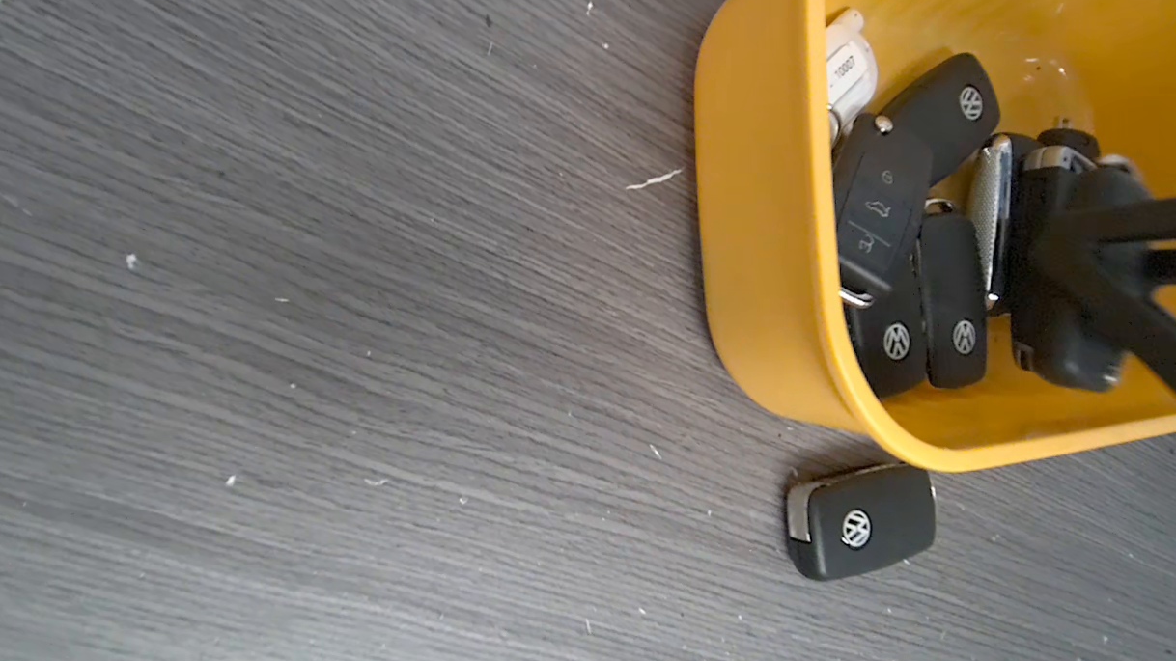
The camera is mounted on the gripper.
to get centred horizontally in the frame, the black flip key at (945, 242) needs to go left.
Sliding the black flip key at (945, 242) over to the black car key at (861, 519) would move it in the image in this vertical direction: down.
